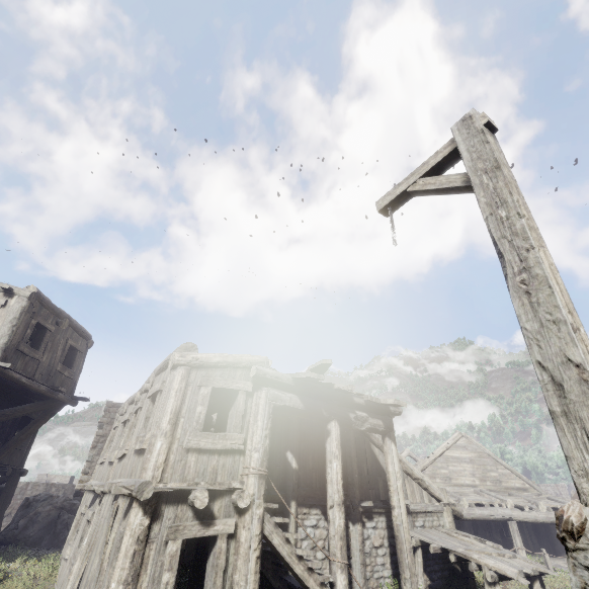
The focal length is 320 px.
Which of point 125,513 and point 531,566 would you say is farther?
point 531,566

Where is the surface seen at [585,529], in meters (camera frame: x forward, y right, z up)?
(1.65, 1.50, -1.21)

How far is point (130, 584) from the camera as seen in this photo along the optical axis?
5.39 m

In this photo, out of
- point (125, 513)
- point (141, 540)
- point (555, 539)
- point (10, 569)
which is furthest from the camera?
point (555, 539)

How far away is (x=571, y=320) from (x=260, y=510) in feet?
22.8

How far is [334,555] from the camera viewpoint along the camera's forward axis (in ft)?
24.3

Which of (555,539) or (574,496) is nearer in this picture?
(555,539)

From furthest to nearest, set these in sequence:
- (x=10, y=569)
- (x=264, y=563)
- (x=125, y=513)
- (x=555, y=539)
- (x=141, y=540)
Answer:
(x=555, y=539)
(x=10, y=569)
(x=264, y=563)
(x=125, y=513)
(x=141, y=540)

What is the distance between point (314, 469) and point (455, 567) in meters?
6.83

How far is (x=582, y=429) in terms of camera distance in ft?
6.07

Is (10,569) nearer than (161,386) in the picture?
No

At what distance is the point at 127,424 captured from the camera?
35.4 feet

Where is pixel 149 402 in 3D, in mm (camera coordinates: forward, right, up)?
(8298, -3674, -2740)

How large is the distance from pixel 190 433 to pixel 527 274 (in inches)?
266

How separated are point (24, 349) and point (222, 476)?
9.65 m

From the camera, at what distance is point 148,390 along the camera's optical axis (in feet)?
30.7

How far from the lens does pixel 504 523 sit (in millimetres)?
17758

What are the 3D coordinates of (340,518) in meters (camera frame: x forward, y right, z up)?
(7.75, 1.10, -5.36)

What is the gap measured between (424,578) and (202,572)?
7.87 m

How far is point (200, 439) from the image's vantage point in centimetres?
700

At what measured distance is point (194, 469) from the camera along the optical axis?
266 inches

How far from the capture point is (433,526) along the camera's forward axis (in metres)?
12.0

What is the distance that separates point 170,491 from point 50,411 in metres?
11.3
